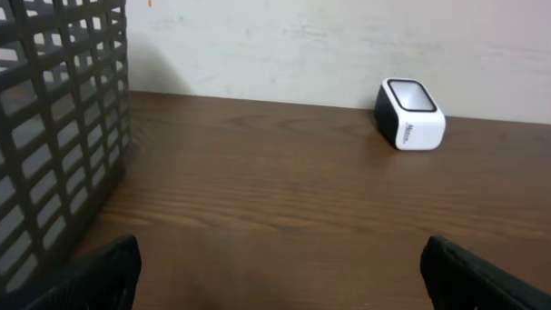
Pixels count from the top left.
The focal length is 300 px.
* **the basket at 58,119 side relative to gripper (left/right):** Left.
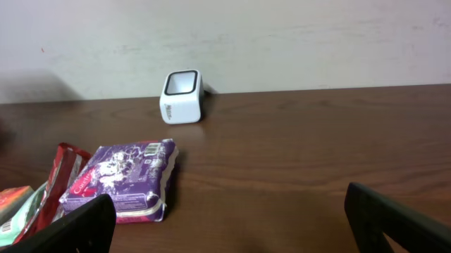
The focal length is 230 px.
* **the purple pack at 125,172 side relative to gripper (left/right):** Left.
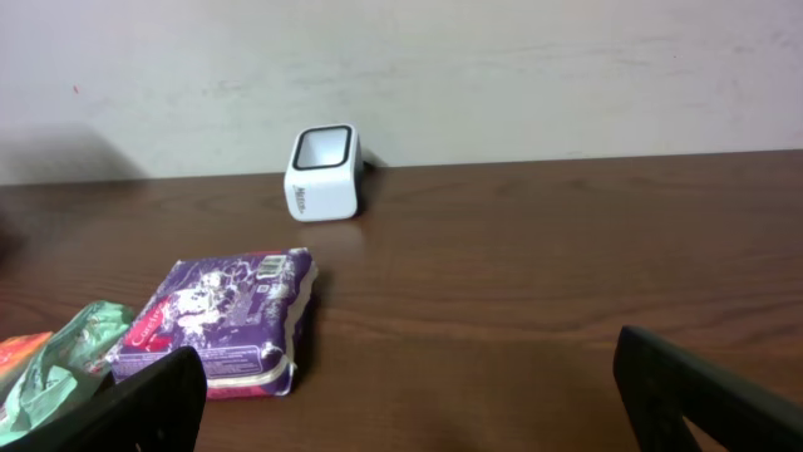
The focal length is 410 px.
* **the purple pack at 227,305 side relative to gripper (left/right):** Left.
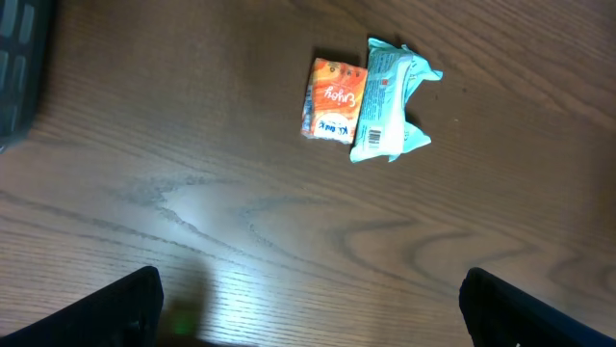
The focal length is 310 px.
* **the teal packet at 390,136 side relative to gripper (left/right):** Right.
